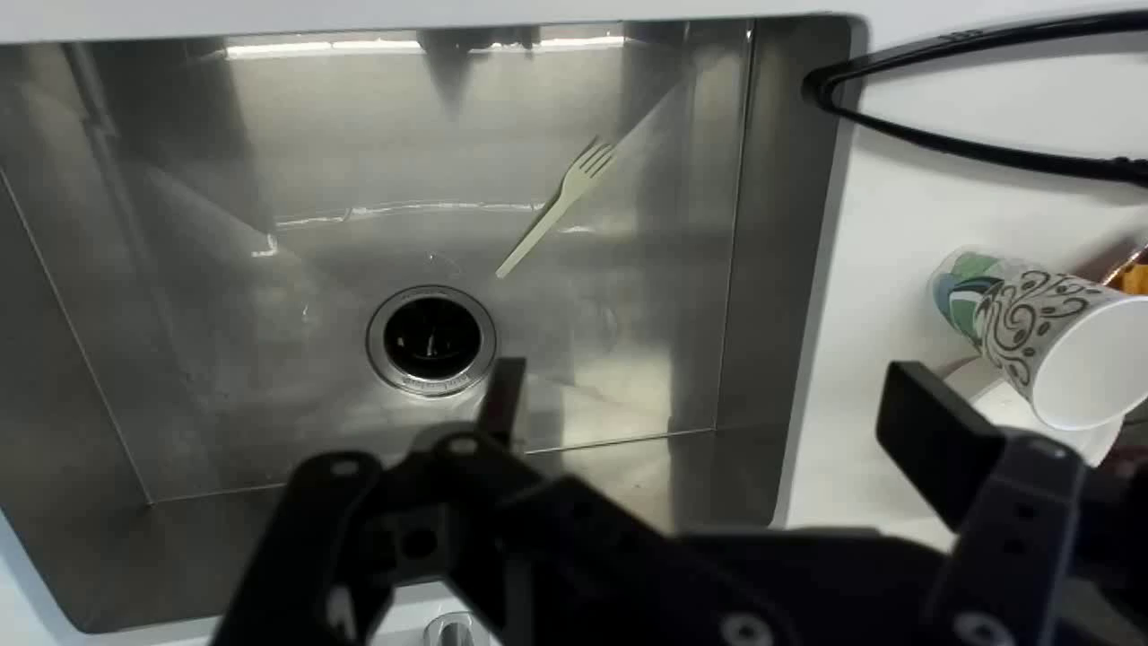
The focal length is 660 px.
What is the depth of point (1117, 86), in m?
0.407
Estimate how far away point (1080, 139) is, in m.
0.420
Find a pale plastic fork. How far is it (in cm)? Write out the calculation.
Position in the image: (556, 206)
Endpoints: (497, 275), (609, 144)
Apparent size = sqrt((609 - 497)^2 + (275 - 144)^2) = 172 px
Real size: about 15.1 cm
Distance from the camera = focal length * real size / apparent size = 660 * 15.1 / 172 = 57.9 cm
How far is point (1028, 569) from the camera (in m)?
0.082
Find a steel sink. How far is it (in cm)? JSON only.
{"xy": [628, 305], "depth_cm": 62.6}
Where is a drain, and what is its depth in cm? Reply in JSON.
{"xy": [431, 340], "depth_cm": 61.6}
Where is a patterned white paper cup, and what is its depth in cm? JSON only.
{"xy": [1031, 327], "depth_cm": 37.4}
